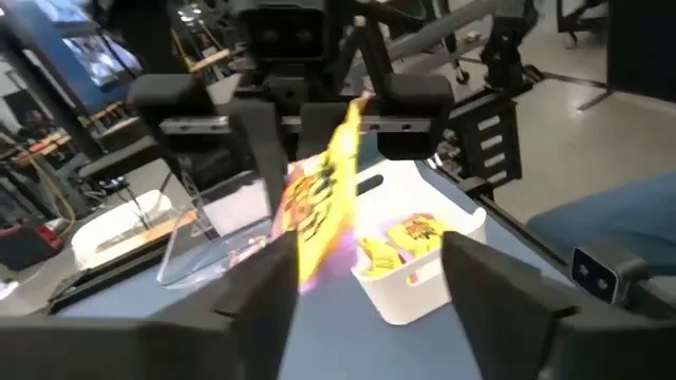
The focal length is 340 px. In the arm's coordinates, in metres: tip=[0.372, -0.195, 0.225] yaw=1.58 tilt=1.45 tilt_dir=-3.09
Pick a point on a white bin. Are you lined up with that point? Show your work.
White bin: at (405, 196)
Going straight down, the gripper lands: below the picture
Error right in the picture ≈ 0.020 m
Error up in the picture ≈ 0.333 m
Picture right, in the arm's axes = (cos(yaw), sin(yaw)) = (cos(1.58), sin(1.58)) = (-0.009, 1.000)
Picture up, in the arm's axes = (-sin(yaw), cos(yaw)) = (-1.000, -0.009)
Move = error right × picture right + error up × picture up = 0.020 × (-0.009, 1.000) + 0.333 × (-1.000, -0.009) = (-0.333, 0.017) m
Goal = tip + move = (0.372, -0.195) + (-0.333, 0.017) = (0.039, -0.178) m
Length of the move = √((-0.333)² + 0.017²) = 0.333 m
Lined up (within 0.02 m)? 0.333 ≥ 0.02, so no
